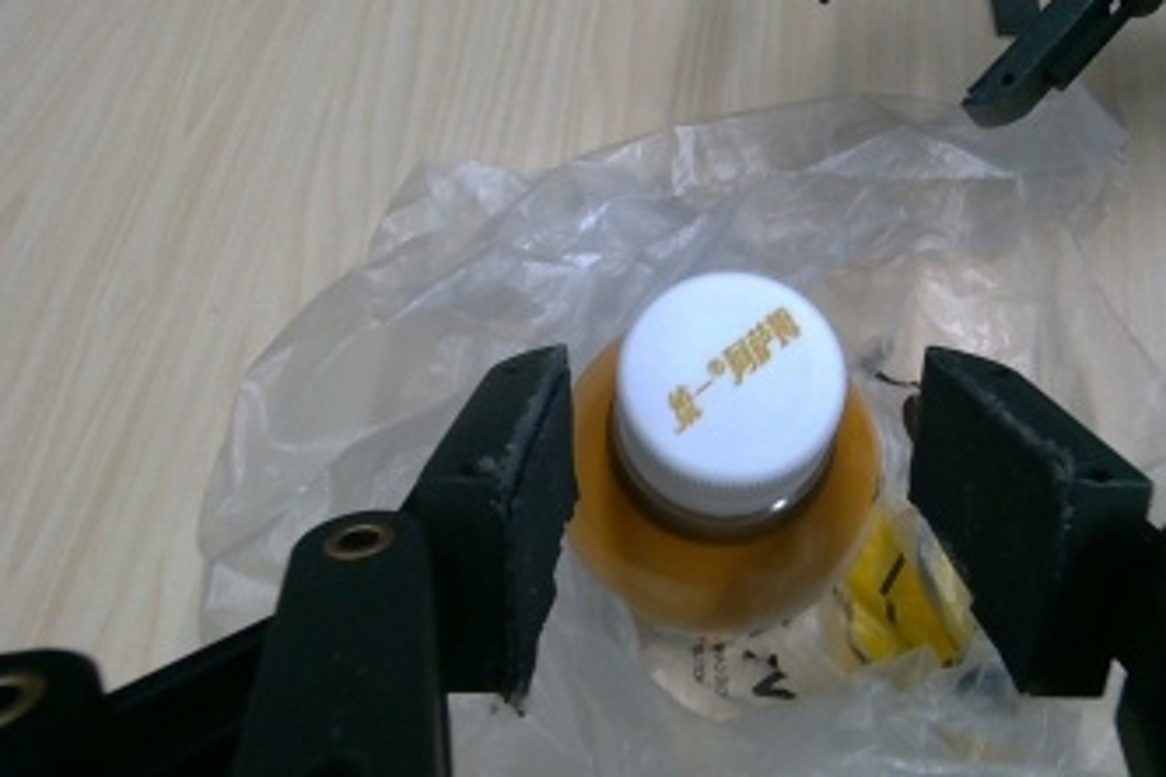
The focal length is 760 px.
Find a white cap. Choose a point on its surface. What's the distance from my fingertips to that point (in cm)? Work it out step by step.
Where the fingertips would meet: pixel (744, 407), depth ≈ 11.4 cm
White cap: pixel (726, 407), depth ≈ 9.1 cm
Forward = object depth − fingertip depth = 9.1 − 11.4 = -2.3 cm
Right of the fingertips ≈ -0.4 cm
Down from the fingertips ≈ -0.1 cm
Straight-line distance = √(forward² + right² + down²) = √((-2.3)² + (-0.4)² + (-0.1)²) = 2.3 cm
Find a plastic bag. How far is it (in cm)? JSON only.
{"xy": [912, 211], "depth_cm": 27.0}
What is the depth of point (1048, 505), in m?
0.072
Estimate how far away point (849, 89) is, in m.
0.323
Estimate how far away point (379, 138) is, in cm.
31.2
